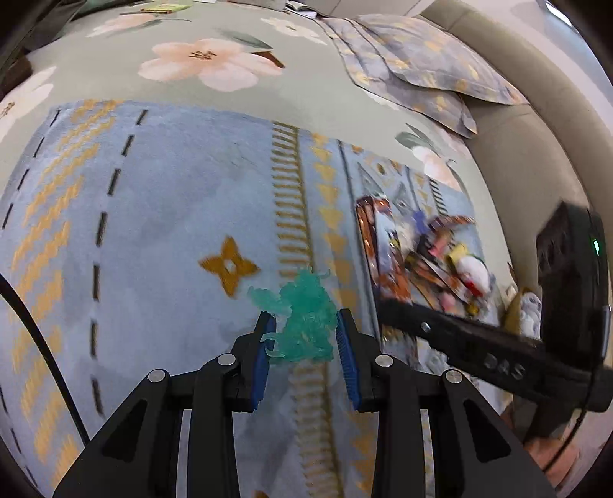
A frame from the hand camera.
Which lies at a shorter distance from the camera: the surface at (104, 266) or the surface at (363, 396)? The surface at (363, 396).
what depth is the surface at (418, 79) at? Around 15.9 inches.
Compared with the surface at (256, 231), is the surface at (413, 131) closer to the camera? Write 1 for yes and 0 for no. 0
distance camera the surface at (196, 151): Around 6.8 inches.
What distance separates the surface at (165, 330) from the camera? Around 4.9 inches.
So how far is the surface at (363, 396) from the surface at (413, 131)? Around 20.1 inches.
